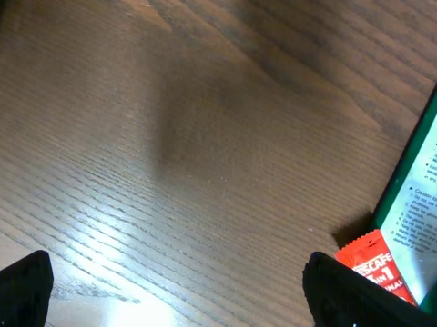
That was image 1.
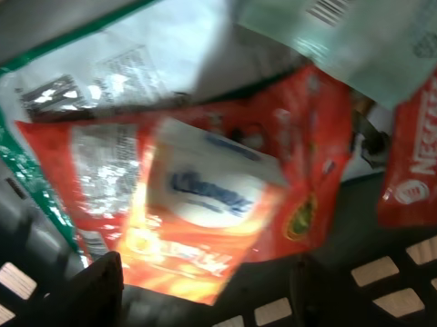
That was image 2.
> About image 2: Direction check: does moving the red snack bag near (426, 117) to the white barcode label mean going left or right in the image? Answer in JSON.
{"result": "left"}
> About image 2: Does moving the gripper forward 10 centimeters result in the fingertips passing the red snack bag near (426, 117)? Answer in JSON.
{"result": true}
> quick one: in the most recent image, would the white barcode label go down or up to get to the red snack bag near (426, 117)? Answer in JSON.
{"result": "up"}
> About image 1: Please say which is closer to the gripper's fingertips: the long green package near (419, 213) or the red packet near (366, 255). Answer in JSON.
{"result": "red packet"}
